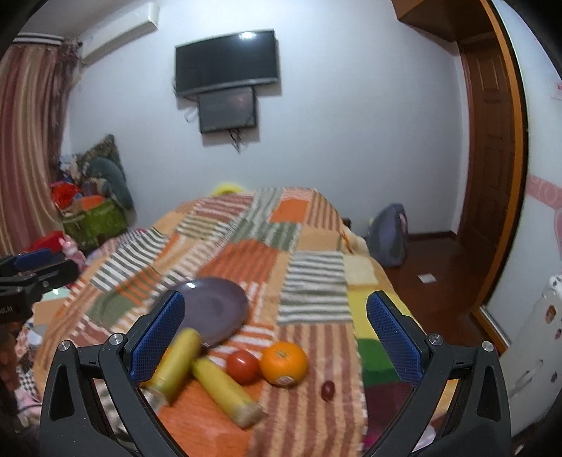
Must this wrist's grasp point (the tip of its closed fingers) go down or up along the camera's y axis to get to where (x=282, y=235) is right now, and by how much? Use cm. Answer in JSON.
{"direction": "up", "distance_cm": 3.1}

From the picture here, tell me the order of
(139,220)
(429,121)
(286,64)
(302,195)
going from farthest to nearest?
(139,220) → (429,121) → (286,64) → (302,195)

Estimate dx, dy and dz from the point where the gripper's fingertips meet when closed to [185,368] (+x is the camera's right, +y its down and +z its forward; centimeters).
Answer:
(-11.2, 13.1, 8.4)

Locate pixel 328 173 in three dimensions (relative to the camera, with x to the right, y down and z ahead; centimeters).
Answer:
(38.5, -42.8, 148.3)

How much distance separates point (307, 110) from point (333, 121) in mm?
189

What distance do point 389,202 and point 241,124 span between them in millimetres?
1261

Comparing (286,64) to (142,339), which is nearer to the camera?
(142,339)

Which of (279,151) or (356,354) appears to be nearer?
(356,354)

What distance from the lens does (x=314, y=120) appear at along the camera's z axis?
1329mm

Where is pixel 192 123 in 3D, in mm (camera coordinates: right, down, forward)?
(-587, -779, 1327)

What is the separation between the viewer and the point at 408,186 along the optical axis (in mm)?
1506

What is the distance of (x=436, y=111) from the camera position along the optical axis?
1.217m

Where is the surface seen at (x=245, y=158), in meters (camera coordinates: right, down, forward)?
(-0.205, -0.520, 1.444)

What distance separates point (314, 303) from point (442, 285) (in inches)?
52.11

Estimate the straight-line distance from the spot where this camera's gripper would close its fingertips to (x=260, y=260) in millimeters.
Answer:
390

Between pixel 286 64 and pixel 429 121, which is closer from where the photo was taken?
pixel 286 64

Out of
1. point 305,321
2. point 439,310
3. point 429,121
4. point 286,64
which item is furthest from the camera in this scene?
point 429,121

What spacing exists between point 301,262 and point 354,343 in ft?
0.796

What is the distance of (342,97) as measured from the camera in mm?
1249

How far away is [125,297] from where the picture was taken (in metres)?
0.383

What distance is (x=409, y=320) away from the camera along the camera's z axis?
78 millimetres

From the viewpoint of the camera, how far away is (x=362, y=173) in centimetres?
147.7

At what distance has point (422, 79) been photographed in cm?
111.0

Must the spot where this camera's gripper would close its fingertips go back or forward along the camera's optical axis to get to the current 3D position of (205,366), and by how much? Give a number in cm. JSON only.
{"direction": "forward", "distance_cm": 9.4}

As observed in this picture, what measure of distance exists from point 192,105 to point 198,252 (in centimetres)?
126.4

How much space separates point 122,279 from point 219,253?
0.277 metres

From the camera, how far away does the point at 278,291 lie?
396 mm
